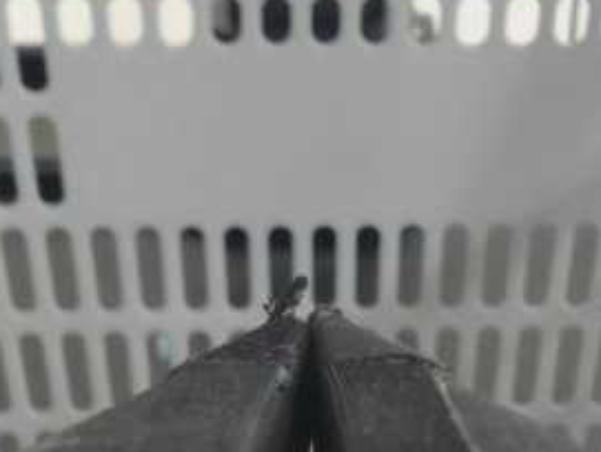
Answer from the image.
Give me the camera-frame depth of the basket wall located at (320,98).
43.3 cm
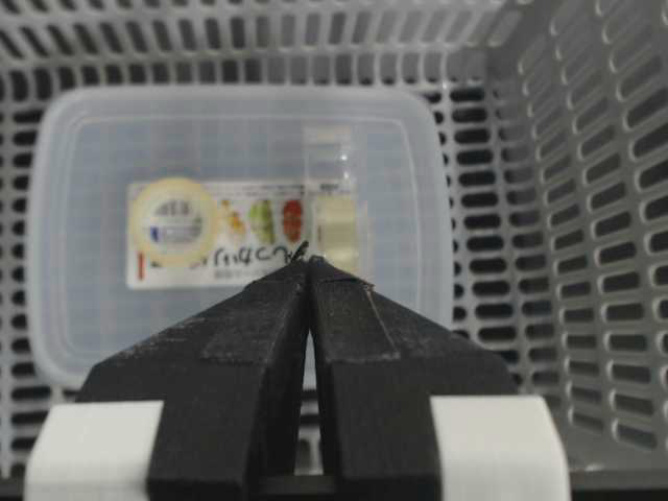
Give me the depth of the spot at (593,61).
35.1 cm
